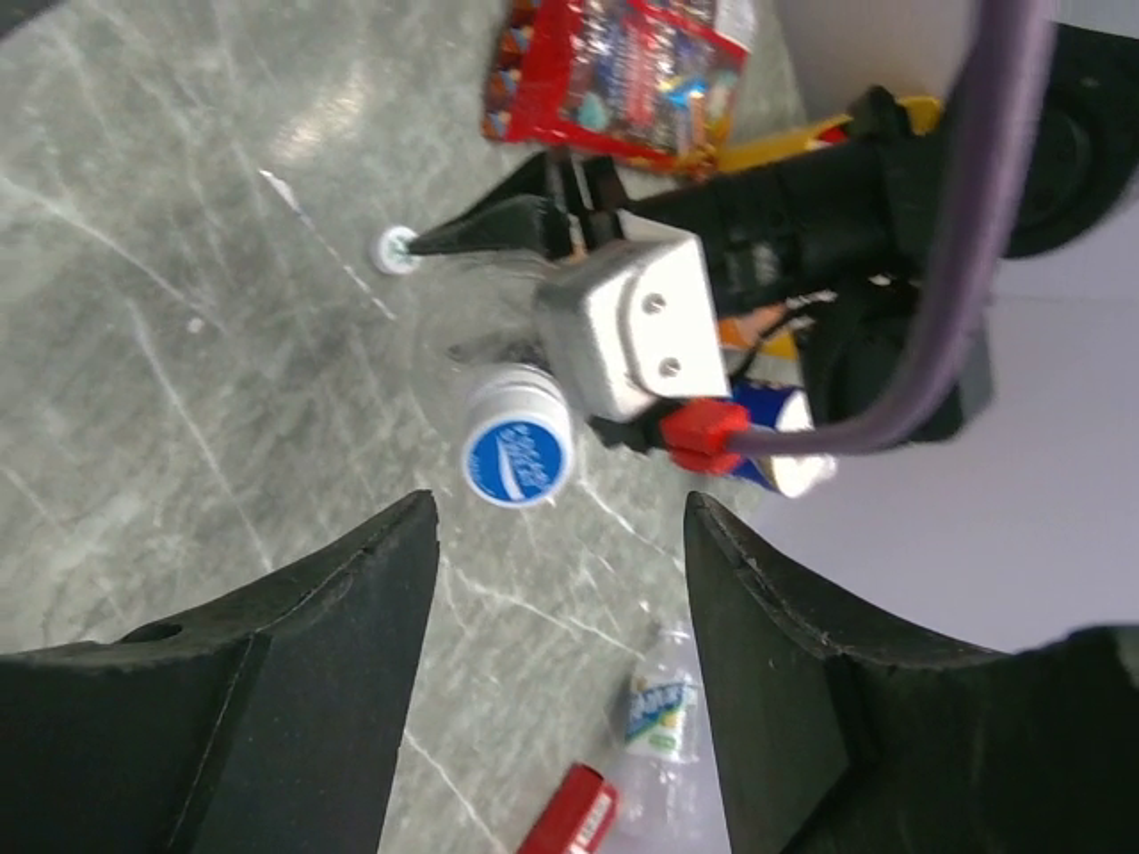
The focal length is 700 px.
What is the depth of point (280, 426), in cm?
40.8
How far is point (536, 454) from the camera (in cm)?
18.2
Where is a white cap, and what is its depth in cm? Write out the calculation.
Position in the image: (516, 461)
Opposite edges: (463, 436), (572, 436)
Span in pixels = 572 - 463 = 109 px
Physical span ≈ 2.8 cm
Depth = focal length · physical span / span in pixels = 700 · 2.8 / 109 = 18.0 cm
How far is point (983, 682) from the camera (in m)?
0.04
